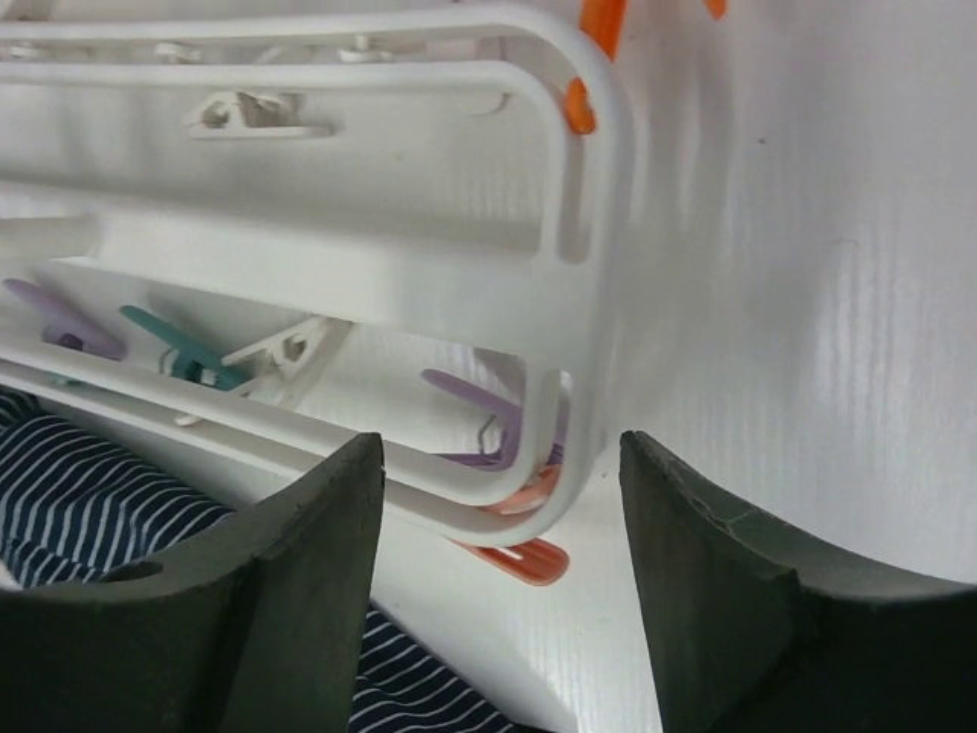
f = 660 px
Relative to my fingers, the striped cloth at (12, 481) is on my left.
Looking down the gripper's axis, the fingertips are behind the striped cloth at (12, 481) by 5.2 cm.
